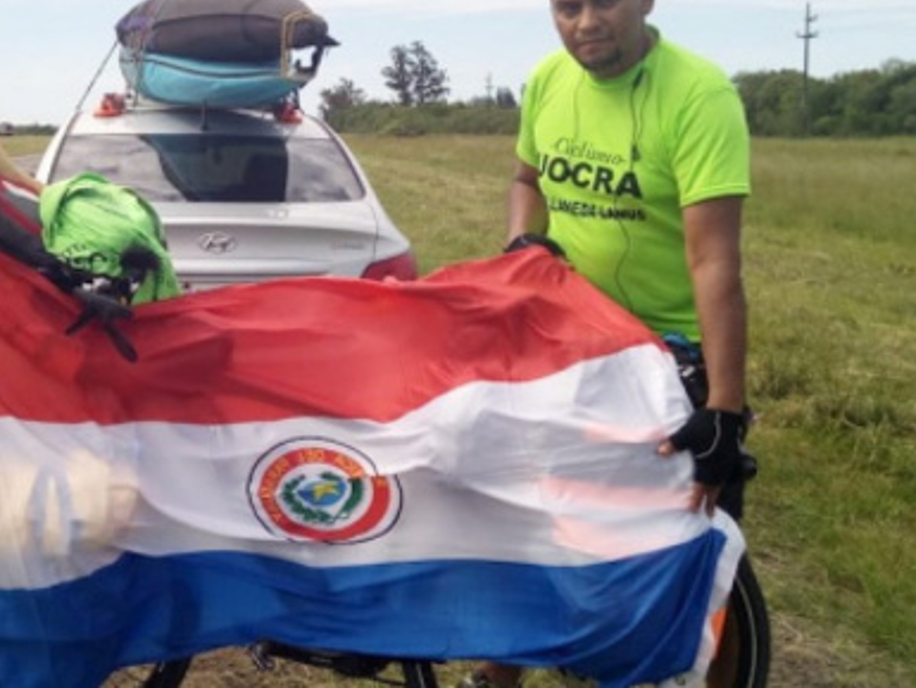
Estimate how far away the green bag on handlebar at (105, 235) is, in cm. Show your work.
Endpoints: (38, 201), (182, 289)
True span ≈ 37.0 cm
Span in the image = √((182 − 38)² + (289 − 201)²) = 169 px
Focal length ≈ 1240 px
Depth = focal length × true span ÷ span in the image = 1240 × 37.0 ÷ 169 = 271.5 cm
